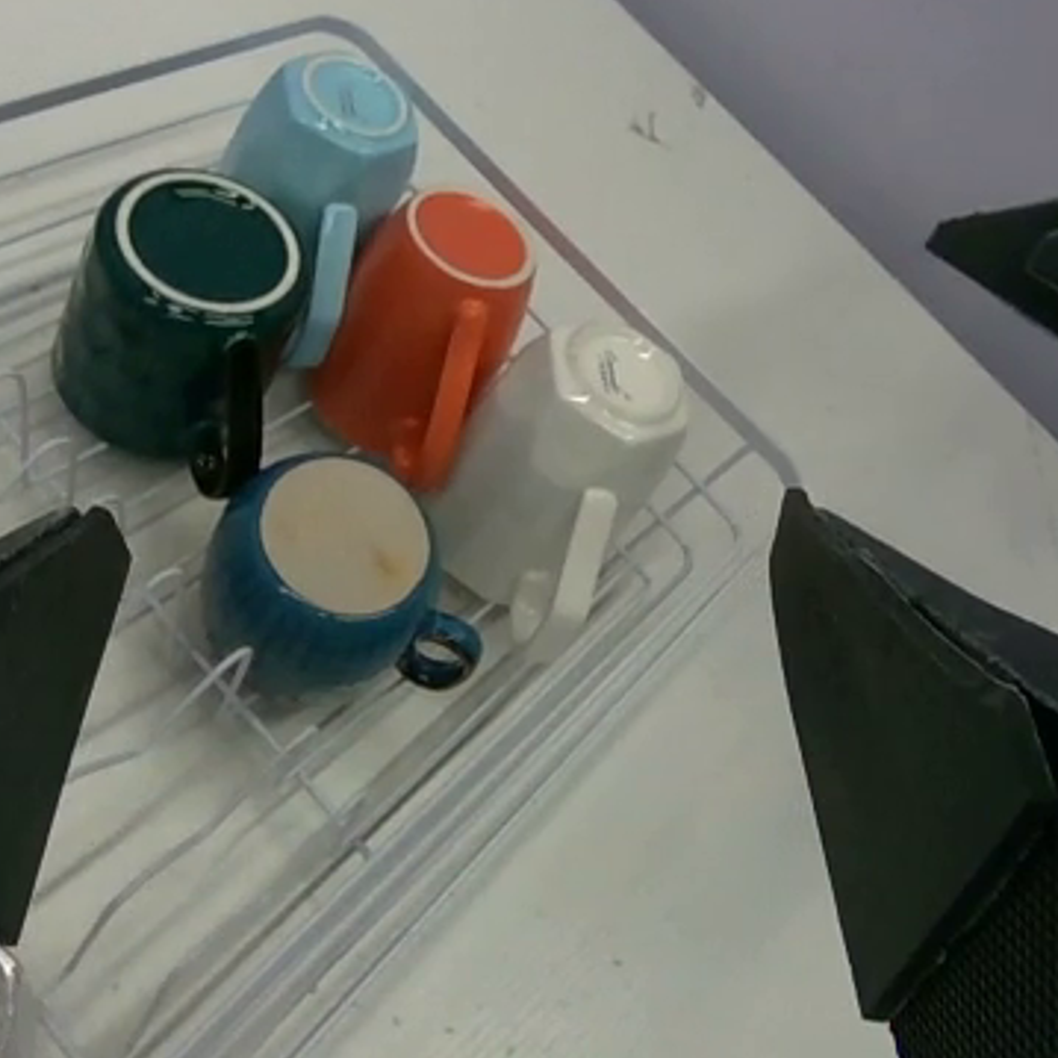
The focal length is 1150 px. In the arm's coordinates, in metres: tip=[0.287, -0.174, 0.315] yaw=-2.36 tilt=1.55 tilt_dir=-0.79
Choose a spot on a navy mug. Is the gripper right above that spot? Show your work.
Navy mug: at (325, 579)
Spot straight below the gripper: (75, 1039)
Offset right in the image: about 0.042 m
Offset up in the image: about 0.127 m
Image right, in the arm's axes = (cos(yaw), sin(yaw)) = (cos(-2.36), sin(-2.36)) = (-0.710, -0.704)
Image up, in the arm's axes = (-sin(yaw), cos(yaw)) = (0.704, -0.710)
Move = offset right * image right + offset up * image up = 0.042 * (-0.710, -0.704) + 0.127 * (0.704, -0.710) = (0.060, -0.120) m
New position = tip + move = (0.287, -0.174) + (0.060, -0.120) = (0.347, -0.294) m
Length of the move = sqrt(0.060^2 + (-0.120)^2) = 0.134 m
Lined up (within 0.02 m)? 0.134 >= 0.02, so no
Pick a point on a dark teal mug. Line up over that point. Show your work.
Dark teal mug: at (187, 299)
Spot straight below the gripper: (75, 1039)
Offset right in the image: about -0.026 m, ignoring height (the point only appears right of the landing spot because of the viewpoint)
Offset up in the image: about 0.216 m
Image right, in the arm's axes = (cos(yaw), sin(yaw)) = (cos(-2.36), sin(-2.36)) = (-0.710, -0.704)
Image up, in the arm's axes = (-sin(yaw), cos(yaw)) = (0.704, -0.710)
Move = offset right * image right + offset up * image up = -0.026 * (-0.710, -0.704) + 0.216 * (0.704, -0.710) = (0.171, -0.135) m
New position = tip + move = (0.287, -0.174) + (0.171, -0.135) = (0.458, -0.309) m
Length of the move = sqrt(0.171^2 + (-0.135)^2) = 0.218 m
Lined up to begin with (within 0.02 m)? 0.218 >= 0.02, so no
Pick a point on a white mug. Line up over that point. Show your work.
White mug: at (573, 434)
Spot straight below the gripper: (75, 1039)
Offset right in the image: about 0.120 m
Offset up in the image: about 0.186 m
Image right, in the arm's axes = (cos(yaw), sin(yaw)) = (cos(-2.36), sin(-2.36)) = (-0.710, -0.704)
Image up, in the arm's axes = (-sin(yaw), cos(yaw)) = (0.704, -0.710)
Move = offset right * image right + offset up * image up = 0.120 * (-0.710, -0.704) + 0.186 * (0.704, -0.710) = (0.046, -0.217) m
New position = tip + move = (0.287, -0.174) + (0.046, -0.217) = (0.333, -0.391) m
Length of the move = sqrt(0.046^2 + (-0.217)^2) = 0.222 m
Lined up to begin with (within 0.02 m)? 0.222 >= 0.02, so no
